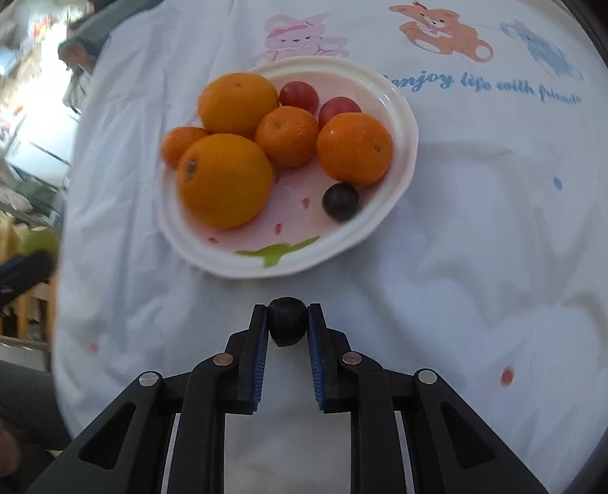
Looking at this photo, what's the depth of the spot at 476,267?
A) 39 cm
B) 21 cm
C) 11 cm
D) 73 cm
C
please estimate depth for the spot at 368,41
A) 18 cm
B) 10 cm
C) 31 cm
A
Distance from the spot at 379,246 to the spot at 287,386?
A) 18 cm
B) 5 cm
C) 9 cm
C
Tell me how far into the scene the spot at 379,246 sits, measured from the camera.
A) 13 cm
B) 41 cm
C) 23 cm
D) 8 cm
A
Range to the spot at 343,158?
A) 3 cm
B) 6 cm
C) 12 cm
C
